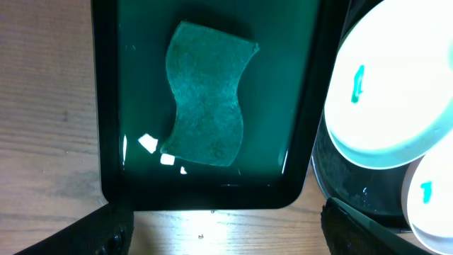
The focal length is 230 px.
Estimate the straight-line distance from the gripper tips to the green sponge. Close to 4.5 in.
